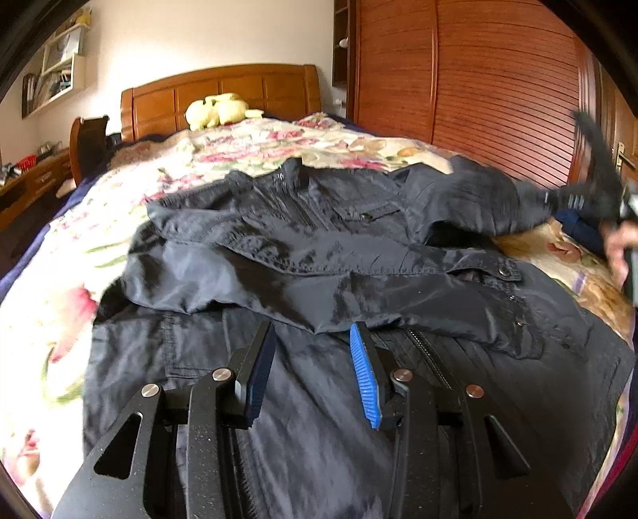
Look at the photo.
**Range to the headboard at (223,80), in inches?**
46.8 inches

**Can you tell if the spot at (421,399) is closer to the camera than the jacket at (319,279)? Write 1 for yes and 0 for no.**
1

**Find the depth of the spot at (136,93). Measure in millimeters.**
987 millimeters

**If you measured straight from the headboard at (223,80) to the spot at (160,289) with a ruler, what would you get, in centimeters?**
164.7 centimeters

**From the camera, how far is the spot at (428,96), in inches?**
31.2 inches

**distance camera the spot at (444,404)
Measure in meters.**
0.062 meters

